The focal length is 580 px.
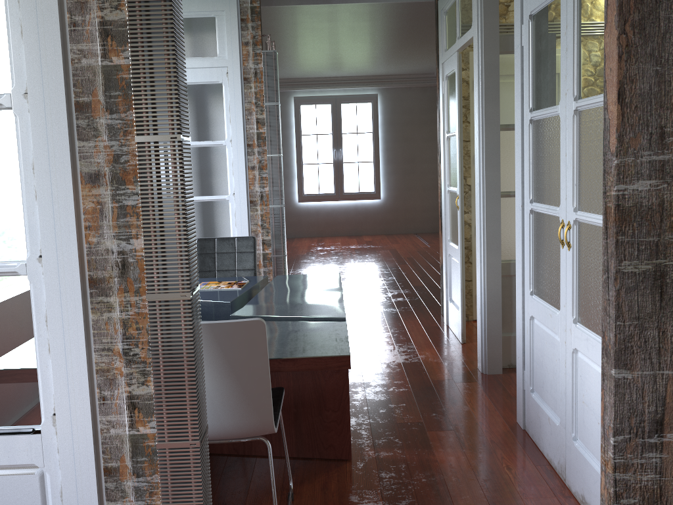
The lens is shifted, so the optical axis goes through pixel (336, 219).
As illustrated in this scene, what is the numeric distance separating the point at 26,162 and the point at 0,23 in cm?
35

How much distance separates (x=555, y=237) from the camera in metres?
2.55

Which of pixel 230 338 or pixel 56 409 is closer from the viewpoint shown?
pixel 56 409

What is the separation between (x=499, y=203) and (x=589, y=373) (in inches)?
63.3

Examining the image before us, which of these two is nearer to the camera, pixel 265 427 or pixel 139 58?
pixel 139 58

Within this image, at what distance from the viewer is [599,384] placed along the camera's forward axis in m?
2.16

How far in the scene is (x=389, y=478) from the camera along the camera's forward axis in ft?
8.53

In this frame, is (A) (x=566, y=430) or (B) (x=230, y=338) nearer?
(B) (x=230, y=338)

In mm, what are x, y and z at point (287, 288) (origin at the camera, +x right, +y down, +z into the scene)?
(-297, 418, 3527)

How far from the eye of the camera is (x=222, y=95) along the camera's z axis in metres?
4.88

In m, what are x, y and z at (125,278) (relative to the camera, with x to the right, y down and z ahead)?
(-0.54, 0.15, 1.50)

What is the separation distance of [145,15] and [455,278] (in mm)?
3640

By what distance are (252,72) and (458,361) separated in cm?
265

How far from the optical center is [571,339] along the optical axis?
237 centimetres

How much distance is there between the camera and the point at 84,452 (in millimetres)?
1554

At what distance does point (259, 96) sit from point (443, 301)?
239 cm

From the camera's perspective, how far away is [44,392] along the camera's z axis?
155cm

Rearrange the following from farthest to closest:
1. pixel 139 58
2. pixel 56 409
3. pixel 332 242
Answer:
1. pixel 332 242
2. pixel 56 409
3. pixel 139 58

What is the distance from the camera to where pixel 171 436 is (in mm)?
1527

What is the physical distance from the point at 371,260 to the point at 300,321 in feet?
18.2

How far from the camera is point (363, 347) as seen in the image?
14.6ft

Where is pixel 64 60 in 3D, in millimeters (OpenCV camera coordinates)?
(-684, -400, 1465)

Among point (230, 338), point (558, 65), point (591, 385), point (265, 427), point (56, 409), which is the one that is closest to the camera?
point (56, 409)
